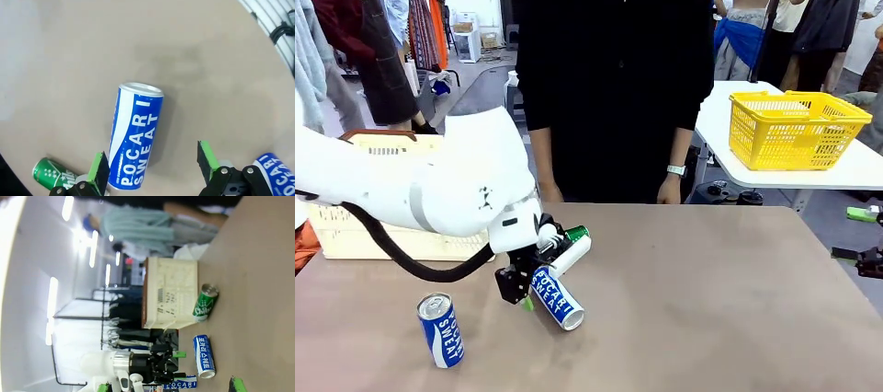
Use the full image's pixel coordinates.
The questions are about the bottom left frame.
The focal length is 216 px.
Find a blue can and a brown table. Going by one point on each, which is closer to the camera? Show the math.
Blue can: pixel (205, 357), depth ~ 62.2 cm
Brown table: pixel (281, 290), depth ~ 32.3 cm
Compare the depths: 32.3 < 62.2
Closer: brown table
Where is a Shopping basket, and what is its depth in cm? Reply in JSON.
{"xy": [172, 299], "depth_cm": 81.3}
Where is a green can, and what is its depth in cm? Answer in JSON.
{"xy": [205, 303], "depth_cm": 63.5}
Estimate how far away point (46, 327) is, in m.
2.860
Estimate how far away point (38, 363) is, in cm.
255.7
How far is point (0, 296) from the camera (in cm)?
183.3
